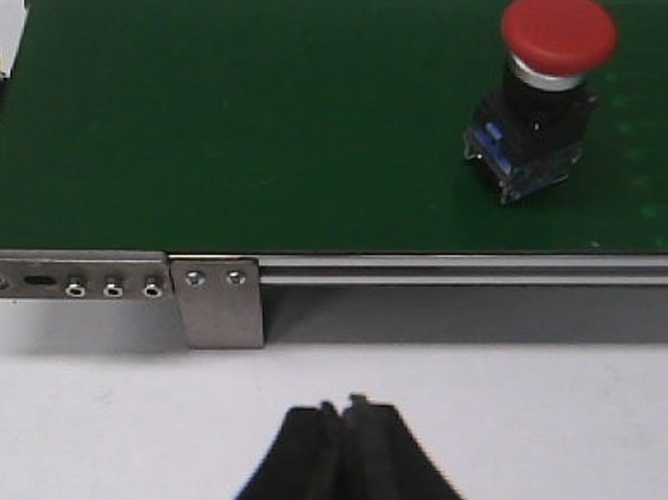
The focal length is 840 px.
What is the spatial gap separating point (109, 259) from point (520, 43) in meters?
0.165

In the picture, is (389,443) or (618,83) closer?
(389,443)

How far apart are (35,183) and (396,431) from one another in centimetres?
26.3

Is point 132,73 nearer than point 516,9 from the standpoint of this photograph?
No

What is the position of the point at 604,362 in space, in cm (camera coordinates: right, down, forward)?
(12.0, 5.0, 37.4)

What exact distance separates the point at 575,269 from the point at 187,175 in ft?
0.515

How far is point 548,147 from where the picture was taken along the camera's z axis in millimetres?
310

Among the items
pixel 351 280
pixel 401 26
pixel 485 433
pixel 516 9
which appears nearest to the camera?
pixel 516 9

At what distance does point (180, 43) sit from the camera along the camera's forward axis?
38.2 cm

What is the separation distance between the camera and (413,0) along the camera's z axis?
0.402m

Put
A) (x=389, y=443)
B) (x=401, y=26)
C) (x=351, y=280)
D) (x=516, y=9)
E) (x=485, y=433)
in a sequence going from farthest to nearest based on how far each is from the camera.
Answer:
(x=401, y=26) → (x=485, y=433) → (x=351, y=280) → (x=516, y=9) → (x=389, y=443)

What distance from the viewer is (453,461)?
346 millimetres

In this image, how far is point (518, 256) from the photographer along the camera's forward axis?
12.66 inches

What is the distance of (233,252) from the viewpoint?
0.318 m

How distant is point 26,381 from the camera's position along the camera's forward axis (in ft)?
1.189

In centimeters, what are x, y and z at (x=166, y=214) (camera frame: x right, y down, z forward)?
(-6.5, -1.4, 32.7)

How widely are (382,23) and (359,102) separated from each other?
52 mm

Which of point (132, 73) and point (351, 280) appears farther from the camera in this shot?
point (132, 73)

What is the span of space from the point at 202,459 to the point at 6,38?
276 millimetres

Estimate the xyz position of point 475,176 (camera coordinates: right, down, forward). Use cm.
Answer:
(5.7, -3.0, 34.2)

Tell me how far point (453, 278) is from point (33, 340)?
0.186m

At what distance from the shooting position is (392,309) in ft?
1.272

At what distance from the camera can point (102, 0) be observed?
1.298 ft
